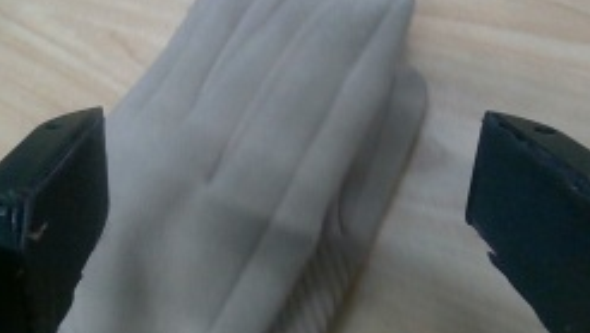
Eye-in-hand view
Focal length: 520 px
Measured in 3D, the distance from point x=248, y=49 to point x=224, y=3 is 2.5 centimeters.
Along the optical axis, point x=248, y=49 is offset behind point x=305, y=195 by 2.8 centimeters.
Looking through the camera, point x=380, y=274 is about 15.5 centimeters away.
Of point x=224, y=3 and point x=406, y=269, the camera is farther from point x=224, y=3.
